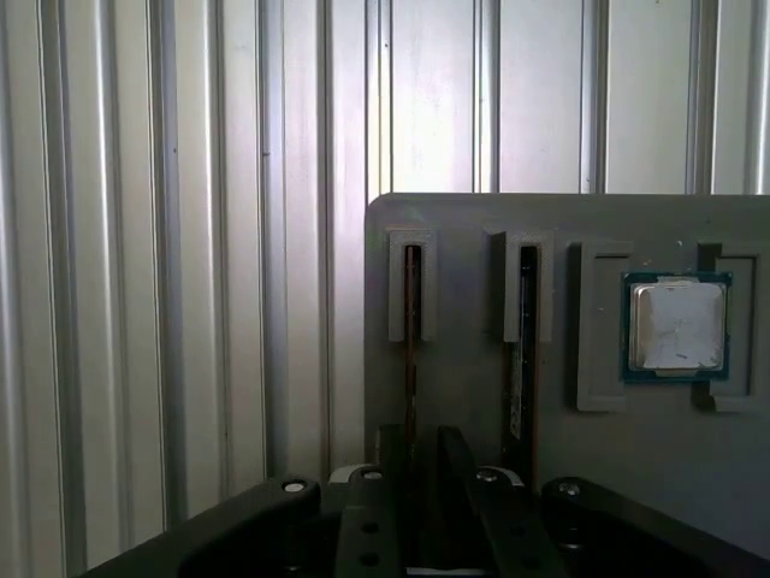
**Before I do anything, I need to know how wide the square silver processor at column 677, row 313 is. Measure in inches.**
1.3in

